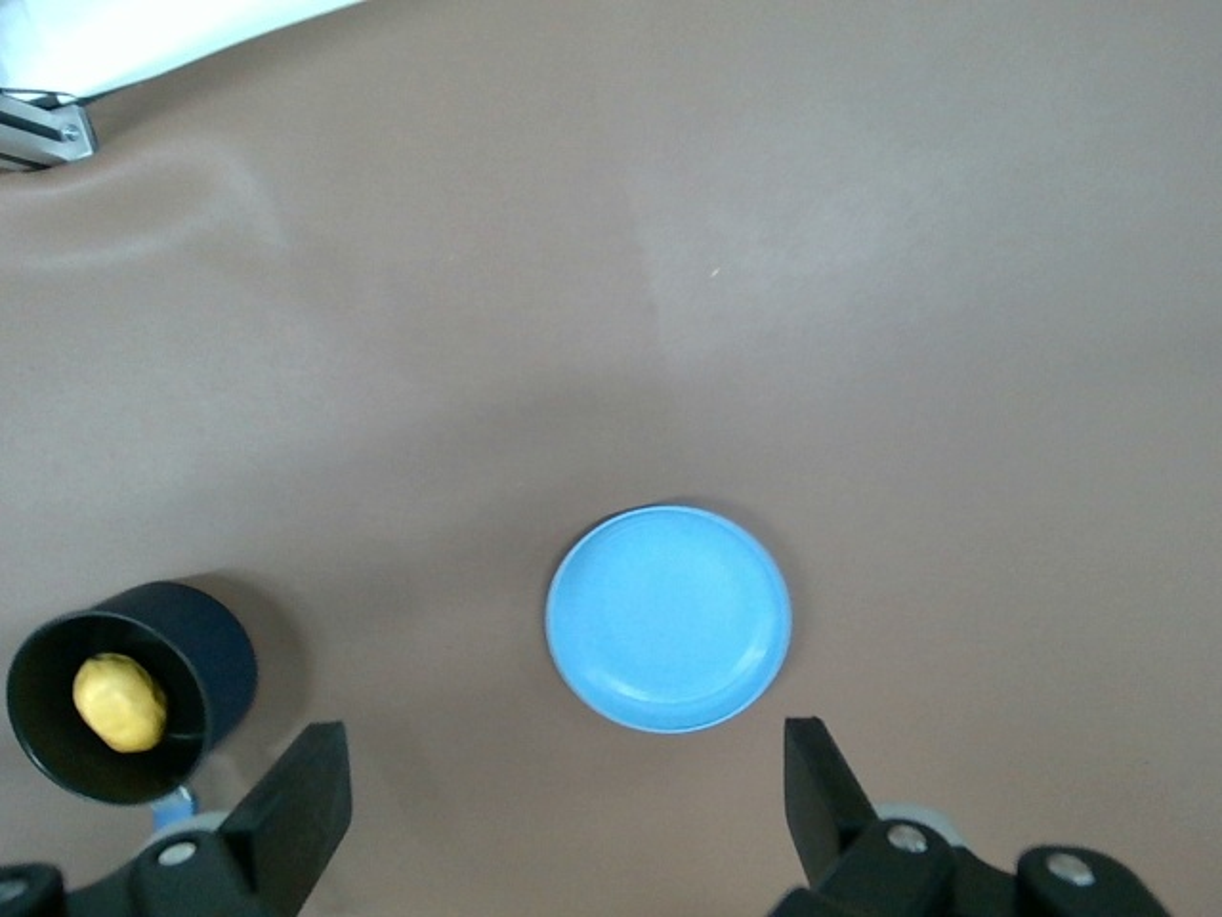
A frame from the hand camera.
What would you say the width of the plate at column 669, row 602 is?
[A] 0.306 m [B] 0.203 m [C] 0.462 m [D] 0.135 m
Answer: B
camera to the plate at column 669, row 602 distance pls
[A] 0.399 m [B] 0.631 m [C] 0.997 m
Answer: B
